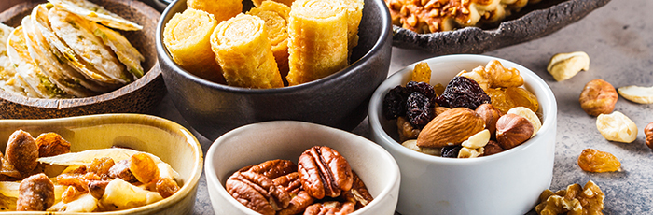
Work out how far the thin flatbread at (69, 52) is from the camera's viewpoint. It's roughly 31.1 centimetres from the lens.
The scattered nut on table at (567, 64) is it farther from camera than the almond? Yes
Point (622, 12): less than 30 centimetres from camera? No
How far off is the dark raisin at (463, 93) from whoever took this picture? It's 28.1 centimetres away.
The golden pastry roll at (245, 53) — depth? Maybe 26.8 centimetres.
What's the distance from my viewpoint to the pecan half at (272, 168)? Approximately 27.0 centimetres.
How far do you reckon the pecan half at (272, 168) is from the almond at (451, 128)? About 6.2 centimetres.
